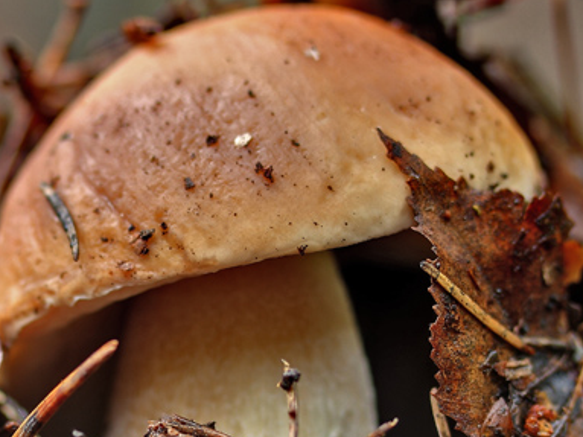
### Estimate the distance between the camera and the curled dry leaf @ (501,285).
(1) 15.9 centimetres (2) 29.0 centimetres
1

